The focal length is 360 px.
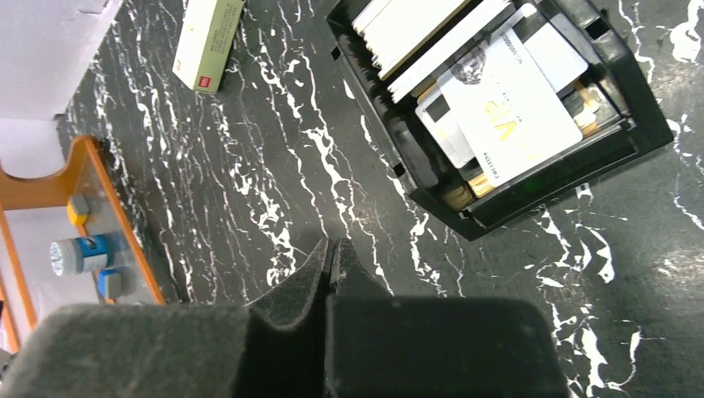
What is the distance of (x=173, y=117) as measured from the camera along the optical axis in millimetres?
507

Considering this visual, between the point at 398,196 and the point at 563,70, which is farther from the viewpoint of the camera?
the point at 398,196

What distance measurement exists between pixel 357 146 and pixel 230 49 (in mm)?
217

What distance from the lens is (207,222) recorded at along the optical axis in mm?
480

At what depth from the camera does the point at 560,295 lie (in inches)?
9.38

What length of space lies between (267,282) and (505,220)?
0.284 m

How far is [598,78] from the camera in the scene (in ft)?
0.615

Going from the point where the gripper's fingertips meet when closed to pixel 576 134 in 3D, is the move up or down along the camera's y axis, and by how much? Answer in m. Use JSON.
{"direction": "up", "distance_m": 0.055}

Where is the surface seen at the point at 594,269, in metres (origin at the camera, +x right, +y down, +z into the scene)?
(0.153, 0.043, 0.226)

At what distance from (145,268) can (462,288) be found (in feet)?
1.610

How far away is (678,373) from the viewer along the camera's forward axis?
20.6 cm

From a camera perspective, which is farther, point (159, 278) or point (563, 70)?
point (159, 278)

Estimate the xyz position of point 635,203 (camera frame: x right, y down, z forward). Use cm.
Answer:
(16.7, 0.0, 21.0)

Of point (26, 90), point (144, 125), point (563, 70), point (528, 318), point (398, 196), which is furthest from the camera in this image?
point (26, 90)

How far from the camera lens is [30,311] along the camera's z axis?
1.802 ft

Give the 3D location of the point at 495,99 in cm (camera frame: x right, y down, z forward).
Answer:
(8.7, -6.4, 22.0)

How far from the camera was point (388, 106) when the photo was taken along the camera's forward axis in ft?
0.767

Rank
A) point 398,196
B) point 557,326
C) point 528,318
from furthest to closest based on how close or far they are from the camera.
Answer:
1. point 398,196
2. point 557,326
3. point 528,318

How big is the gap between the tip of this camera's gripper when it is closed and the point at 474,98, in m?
0.142

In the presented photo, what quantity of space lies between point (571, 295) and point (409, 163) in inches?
5.53

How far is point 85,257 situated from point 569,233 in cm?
71.5

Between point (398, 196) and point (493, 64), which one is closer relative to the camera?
point (493, 64)

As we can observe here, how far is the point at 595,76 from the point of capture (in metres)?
0.196

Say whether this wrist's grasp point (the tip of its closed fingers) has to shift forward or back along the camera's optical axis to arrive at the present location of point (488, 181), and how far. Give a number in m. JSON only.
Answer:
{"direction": "forward", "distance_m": 0.074}

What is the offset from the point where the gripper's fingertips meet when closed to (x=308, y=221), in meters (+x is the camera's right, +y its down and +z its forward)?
(-0.037, 0.002, 0.220)

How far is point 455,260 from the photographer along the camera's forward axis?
0.280m

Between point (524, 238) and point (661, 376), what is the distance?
0.354 feet
